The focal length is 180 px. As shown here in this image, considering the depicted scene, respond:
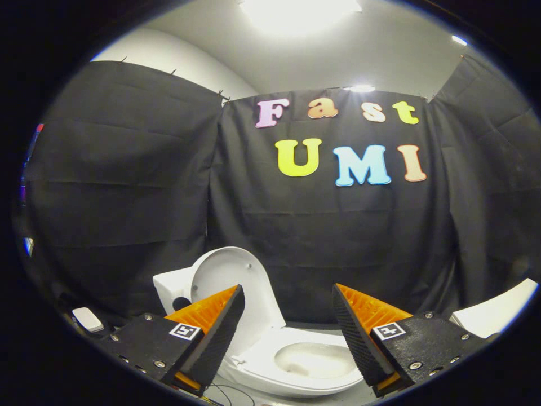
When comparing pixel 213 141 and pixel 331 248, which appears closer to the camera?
pixel 331 248

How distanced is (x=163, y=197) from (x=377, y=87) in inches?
136.62

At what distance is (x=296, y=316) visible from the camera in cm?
97.9

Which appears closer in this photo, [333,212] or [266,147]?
[333,212]

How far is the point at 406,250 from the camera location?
2.723 ft

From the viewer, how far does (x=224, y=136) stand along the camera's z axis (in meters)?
1.433

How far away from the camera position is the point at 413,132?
95.7cm

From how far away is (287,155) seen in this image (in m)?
1.249

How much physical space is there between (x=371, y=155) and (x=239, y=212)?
99.3 cm

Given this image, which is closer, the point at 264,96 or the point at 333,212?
the point at 333,212

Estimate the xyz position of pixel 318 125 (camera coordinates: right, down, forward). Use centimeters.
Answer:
(33.6, -66.9, 123.5)

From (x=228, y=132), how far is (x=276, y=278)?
52.64 inches

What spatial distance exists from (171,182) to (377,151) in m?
1.386

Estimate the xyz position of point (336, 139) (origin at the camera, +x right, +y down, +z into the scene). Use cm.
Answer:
(44.5, -51.2, 115.4)

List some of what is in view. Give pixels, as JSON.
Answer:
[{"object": "white toilet", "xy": [296, 361]}, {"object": "white tank", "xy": [171, 289]}, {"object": "seat ring", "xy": [260, 352]}]

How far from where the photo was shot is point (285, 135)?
4.265 feet

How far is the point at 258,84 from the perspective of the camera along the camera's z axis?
277.0 cm

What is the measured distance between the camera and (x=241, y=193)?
4.154 feet
